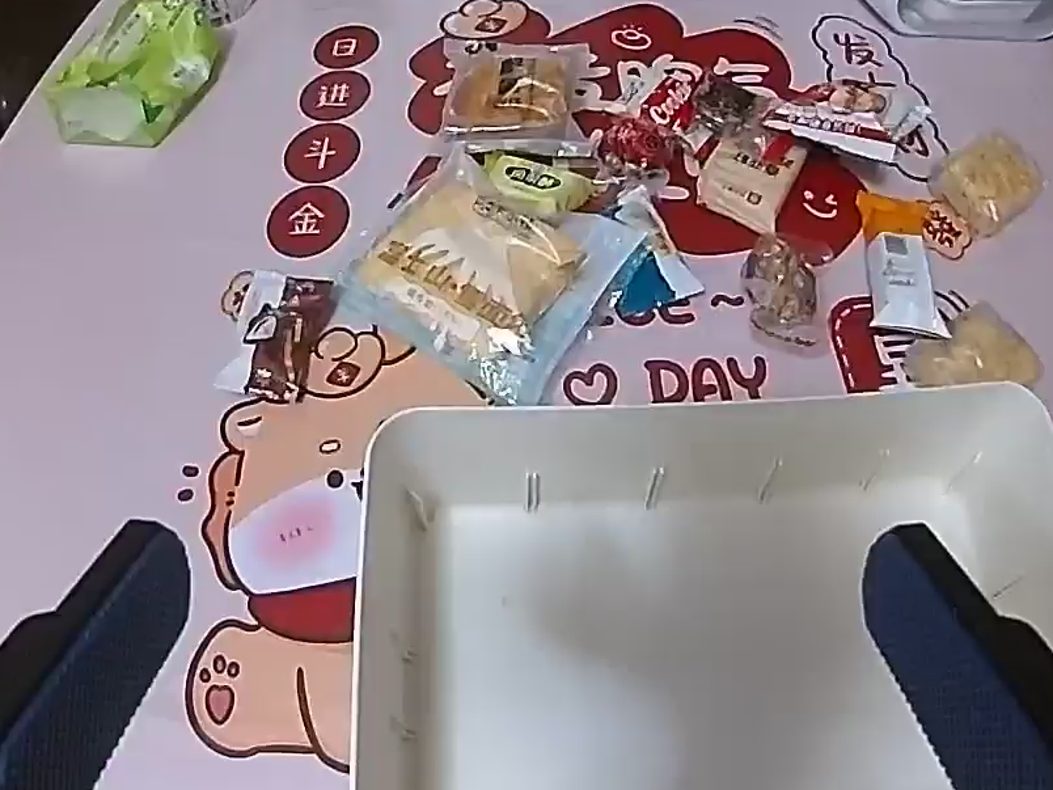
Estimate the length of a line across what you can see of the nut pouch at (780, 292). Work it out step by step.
Physical size ~ 6.3 cm
Endpoints: (778, 238), (782, 343)
Apparent size = sqrt((782 - 778)**2 + (343 - 238)**2) = 105 px
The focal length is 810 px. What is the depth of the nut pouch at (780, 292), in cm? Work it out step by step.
Depth = focal length * physical size / apparent size = 810 * 6.3 / 105 = 48.6 cm
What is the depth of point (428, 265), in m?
0.454
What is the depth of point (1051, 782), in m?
0.056
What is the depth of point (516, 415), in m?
0.337
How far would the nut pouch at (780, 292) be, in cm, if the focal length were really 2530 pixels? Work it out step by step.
Depth = focal length * physical size / apparent size = 2530 * 6.3 / 105 = 151.8 cm
